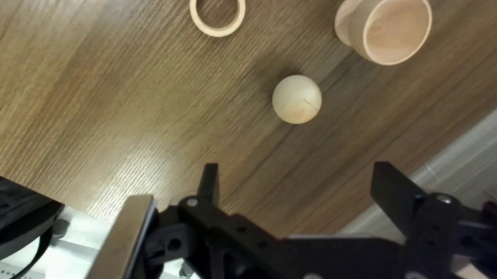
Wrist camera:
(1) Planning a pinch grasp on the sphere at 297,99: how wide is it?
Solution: Maybe 4.0 cm.
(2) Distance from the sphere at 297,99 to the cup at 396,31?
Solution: Just about 8.3 cm.
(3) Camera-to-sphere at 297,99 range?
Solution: Roughly 22.8 cm from the viewpoint.
